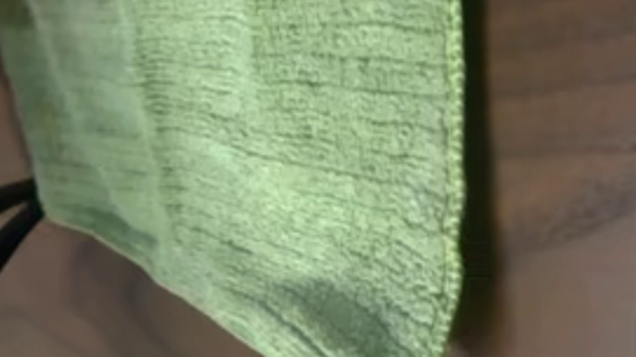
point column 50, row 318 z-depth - 493mm
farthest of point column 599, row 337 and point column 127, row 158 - point column 127, row 158
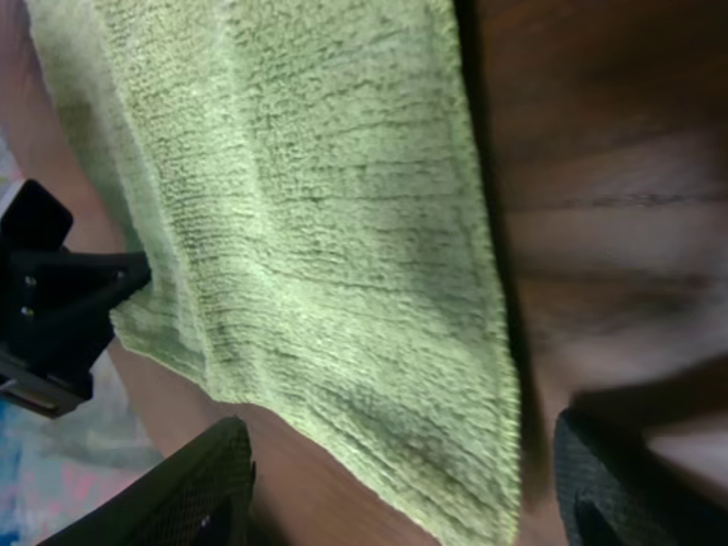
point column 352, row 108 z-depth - 106mm
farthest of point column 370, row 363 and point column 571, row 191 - point column 370, row 363
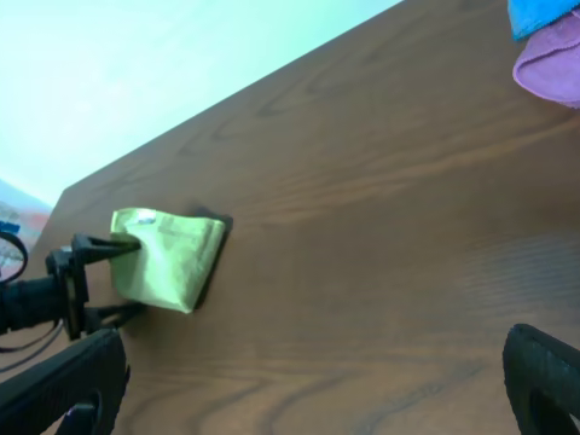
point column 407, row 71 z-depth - 485mm
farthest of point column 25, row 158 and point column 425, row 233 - point column 25, row 158
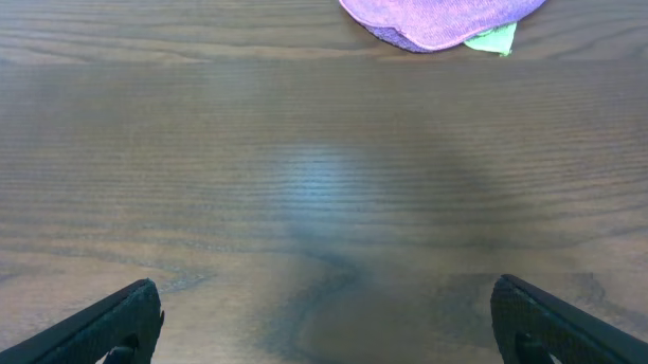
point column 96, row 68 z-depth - 282mm
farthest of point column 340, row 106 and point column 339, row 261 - point column 340, row 106
